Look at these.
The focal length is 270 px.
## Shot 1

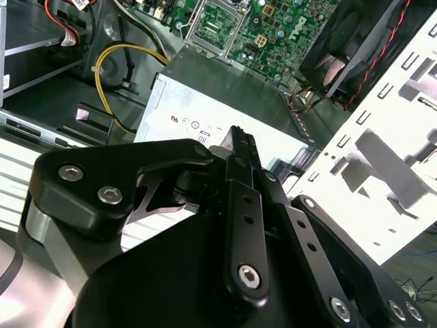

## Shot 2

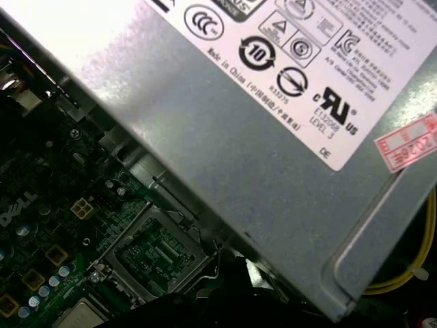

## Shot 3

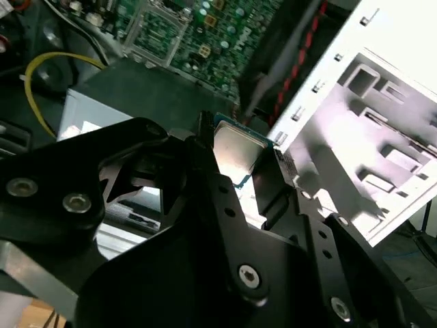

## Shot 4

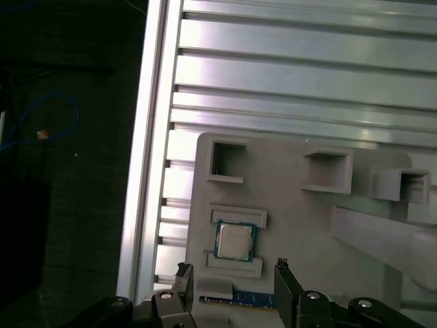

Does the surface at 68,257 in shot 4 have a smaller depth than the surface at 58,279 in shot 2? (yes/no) No.
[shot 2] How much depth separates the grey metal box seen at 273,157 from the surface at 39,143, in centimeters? 12.7
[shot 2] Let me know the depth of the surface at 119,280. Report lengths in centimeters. 16.7
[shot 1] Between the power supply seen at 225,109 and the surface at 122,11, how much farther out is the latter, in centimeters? 8.5
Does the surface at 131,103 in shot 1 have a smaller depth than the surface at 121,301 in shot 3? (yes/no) No.
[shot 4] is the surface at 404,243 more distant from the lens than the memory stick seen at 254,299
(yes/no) No.
